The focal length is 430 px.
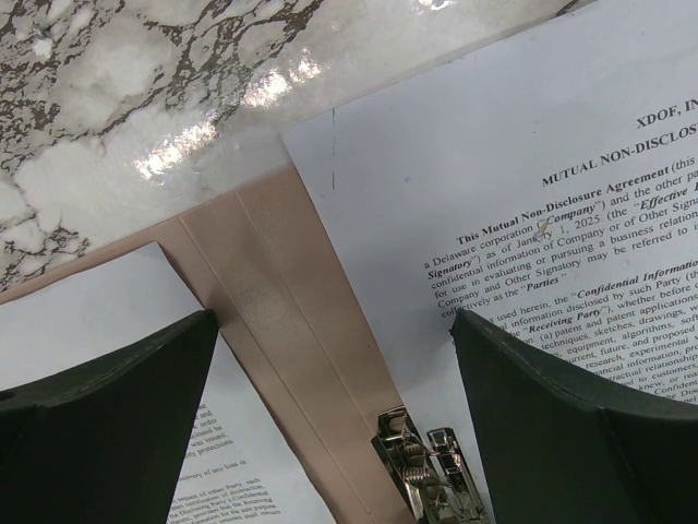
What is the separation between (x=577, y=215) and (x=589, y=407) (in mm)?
83

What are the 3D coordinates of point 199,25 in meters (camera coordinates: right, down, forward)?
(-0.041, -0.064, 0.113)

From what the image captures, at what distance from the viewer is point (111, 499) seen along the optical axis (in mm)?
86

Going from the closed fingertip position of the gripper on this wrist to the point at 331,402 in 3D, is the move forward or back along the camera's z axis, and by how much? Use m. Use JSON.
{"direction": "forward", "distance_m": 0.021}

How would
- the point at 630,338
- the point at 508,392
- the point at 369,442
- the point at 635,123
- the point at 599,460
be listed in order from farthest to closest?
1. the point at 369,442
2. the point at 630,338
3. the point at 635,123
4. the point at 508,392
5. the point at 599,460

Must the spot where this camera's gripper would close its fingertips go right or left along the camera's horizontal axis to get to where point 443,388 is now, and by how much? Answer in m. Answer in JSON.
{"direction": "right", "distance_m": 0.042}

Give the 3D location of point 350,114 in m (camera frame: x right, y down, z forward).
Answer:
(0.000, -0.044, 0.122)

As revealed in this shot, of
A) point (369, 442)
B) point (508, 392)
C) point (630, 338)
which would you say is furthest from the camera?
point (369, 442)

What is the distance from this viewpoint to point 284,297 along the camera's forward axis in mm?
149

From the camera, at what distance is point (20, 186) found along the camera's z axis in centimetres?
13.3

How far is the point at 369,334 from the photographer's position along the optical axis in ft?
0.507

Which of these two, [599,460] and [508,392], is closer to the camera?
[599,460]

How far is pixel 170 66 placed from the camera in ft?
0.385

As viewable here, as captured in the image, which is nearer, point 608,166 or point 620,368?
point 608,166

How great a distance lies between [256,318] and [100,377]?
67 mm

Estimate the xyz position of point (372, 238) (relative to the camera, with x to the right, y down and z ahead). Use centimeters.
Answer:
(0.7, -0.9, 13.8)

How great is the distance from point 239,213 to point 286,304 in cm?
3.6

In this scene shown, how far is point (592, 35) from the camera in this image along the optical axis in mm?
111

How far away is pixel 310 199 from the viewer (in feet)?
0.436

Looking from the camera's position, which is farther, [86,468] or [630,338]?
[630,338]

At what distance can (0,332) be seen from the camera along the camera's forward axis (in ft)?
0.518

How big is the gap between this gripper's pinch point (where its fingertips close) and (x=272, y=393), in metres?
0.044

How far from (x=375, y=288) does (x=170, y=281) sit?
0.071m

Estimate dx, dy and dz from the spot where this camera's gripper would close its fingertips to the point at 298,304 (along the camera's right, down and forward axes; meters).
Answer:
(-0.012, -0.006, 0.001)

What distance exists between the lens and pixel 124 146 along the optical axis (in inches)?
5.01

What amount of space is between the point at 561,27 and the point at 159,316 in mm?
154

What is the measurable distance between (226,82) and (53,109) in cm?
5.2
